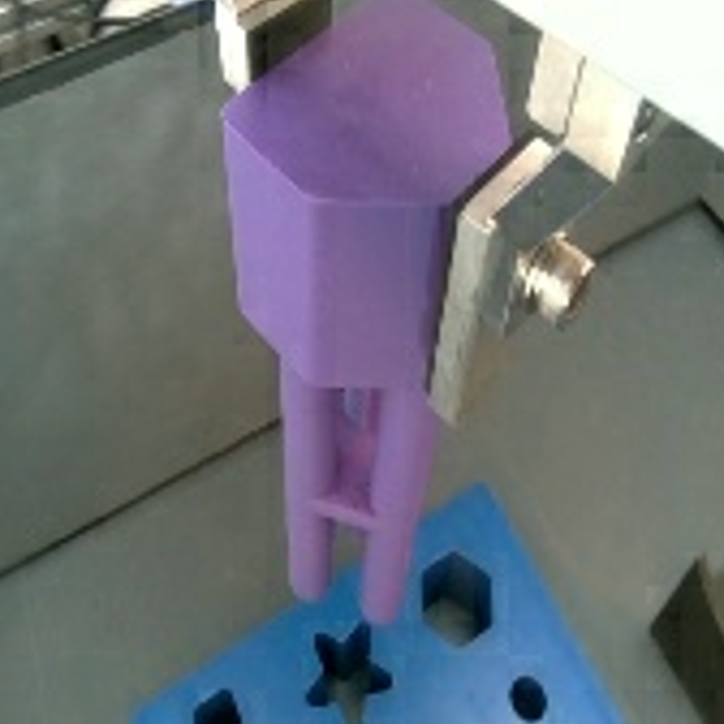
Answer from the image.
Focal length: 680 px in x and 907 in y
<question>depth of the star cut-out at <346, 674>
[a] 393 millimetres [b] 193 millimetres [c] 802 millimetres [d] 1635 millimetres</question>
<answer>a</answer>
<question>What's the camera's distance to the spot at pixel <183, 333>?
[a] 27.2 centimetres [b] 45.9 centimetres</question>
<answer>b</answer>
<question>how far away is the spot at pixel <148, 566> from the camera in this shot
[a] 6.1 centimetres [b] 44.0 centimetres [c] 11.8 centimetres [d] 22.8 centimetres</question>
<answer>b</answer>
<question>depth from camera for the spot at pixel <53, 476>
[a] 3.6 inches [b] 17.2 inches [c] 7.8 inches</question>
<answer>b</answer>
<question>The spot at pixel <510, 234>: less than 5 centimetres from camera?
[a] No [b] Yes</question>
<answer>a</answer>
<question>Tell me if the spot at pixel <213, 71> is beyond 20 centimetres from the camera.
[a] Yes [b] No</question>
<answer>a</answer>
